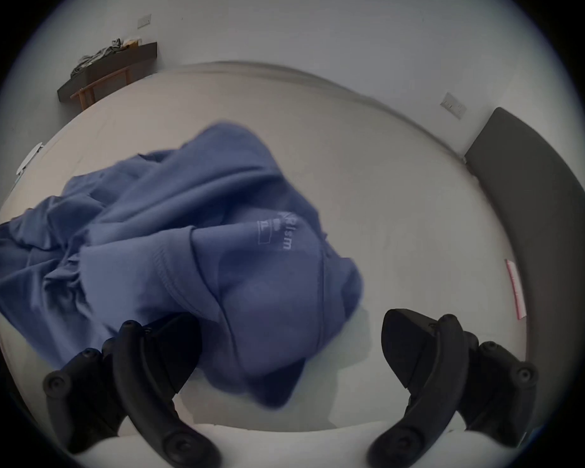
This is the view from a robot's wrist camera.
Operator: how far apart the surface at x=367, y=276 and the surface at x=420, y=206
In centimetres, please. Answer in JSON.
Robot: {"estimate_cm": 18.9}
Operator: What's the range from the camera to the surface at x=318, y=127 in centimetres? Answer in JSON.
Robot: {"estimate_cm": 30.8}
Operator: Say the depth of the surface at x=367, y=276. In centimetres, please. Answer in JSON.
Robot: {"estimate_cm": 16.1}
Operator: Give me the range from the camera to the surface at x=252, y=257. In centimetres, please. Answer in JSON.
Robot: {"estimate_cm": 7.7}
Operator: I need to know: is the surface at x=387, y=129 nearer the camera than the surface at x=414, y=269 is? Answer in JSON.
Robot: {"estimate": false}
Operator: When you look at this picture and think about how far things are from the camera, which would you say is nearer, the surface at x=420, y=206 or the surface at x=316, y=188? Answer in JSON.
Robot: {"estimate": "surface at x=316, y=188"}
